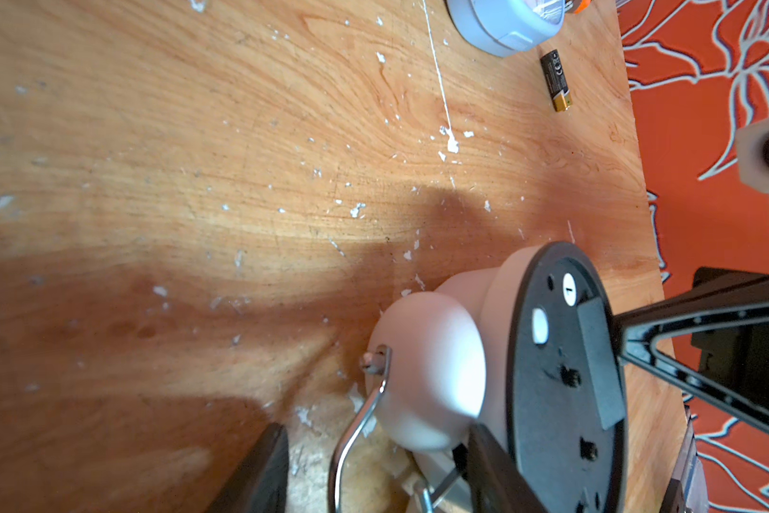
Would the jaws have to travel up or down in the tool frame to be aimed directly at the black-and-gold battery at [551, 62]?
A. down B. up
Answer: B. up
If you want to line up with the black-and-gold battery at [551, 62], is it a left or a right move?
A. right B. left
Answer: A. right
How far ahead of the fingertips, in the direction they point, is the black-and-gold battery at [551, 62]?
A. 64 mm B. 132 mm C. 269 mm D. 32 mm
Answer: C. 269 mm
